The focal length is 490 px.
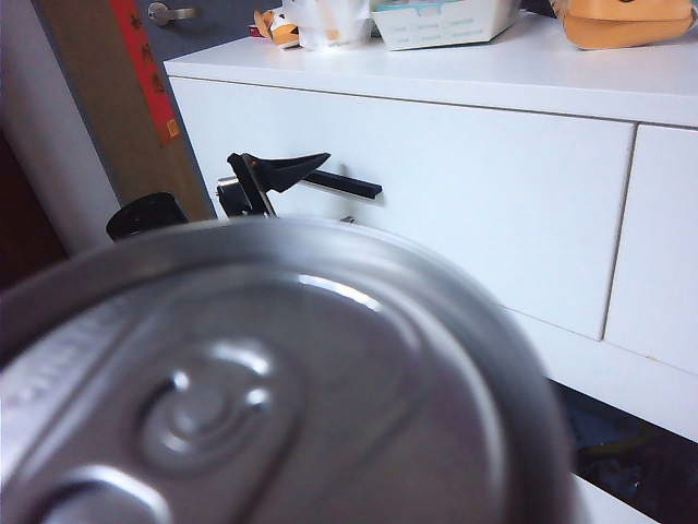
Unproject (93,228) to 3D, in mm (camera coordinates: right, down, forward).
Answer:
(-1175, -142, 2236)

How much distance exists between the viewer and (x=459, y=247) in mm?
479

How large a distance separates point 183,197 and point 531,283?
1943mm

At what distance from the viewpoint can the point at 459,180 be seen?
1.433ft

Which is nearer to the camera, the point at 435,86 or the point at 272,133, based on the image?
the point at 435,86

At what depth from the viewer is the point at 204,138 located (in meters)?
0.710

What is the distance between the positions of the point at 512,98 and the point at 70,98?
185.3 centimetres

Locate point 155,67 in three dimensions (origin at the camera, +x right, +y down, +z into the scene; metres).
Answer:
(-0.760, -0.734, 1.896)

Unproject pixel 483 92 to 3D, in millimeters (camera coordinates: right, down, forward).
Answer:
(97, -127, 377)

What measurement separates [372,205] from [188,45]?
3.496 feet

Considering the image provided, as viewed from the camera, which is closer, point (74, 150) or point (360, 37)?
point (360, 37)

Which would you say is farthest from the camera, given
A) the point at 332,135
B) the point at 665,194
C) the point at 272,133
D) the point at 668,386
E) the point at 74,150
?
the point at 74,150

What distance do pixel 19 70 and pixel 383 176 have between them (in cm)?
187.1

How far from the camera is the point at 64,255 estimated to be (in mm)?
2130

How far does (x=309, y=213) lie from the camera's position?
0.628 metres

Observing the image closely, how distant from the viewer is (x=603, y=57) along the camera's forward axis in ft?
1.249

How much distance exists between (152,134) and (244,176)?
5.504 feet

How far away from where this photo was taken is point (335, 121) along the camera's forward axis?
0.507 metres

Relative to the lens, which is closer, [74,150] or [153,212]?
[153,212]

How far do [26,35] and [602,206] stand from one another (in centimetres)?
198.4

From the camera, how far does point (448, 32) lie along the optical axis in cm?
47.3

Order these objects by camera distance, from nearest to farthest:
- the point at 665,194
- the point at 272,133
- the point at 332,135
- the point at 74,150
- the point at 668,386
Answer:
the point at 665,194, the point at 668,386, the point at 332,135, the point at 272,133, the point at 74,150

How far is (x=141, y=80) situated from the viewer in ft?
6.082
